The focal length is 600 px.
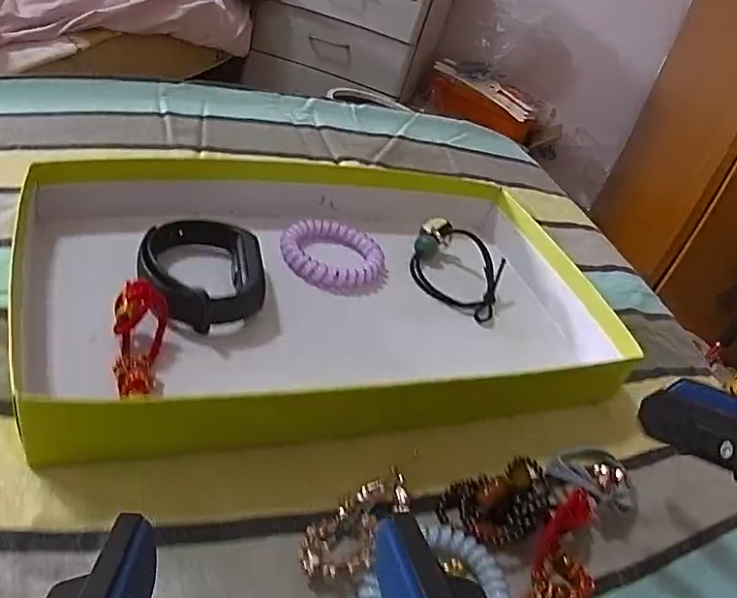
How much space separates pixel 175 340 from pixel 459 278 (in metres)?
0.167

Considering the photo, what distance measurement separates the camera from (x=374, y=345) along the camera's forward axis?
263mm

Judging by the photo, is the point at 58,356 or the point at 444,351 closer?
the point at 58,356

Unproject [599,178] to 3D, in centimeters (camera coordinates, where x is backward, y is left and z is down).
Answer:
(-171.5, -71.7, -38.0)

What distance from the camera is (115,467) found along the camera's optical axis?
17.5cm

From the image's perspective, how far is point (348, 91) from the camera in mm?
1280

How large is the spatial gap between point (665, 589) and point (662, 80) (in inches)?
62.74

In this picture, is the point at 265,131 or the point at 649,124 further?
the point at 649,124

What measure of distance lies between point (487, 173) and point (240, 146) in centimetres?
20.4

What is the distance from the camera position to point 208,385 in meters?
0.214

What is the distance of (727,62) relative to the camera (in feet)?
3.151

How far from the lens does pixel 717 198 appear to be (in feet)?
2.926

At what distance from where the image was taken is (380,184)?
33.8 cm

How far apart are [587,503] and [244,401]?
0.140 m

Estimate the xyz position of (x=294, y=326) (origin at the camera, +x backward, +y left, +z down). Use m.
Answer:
(-0.254, 0.032, 0.012)

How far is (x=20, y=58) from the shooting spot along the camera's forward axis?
727 millimetres

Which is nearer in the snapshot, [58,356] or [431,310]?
[58,356]
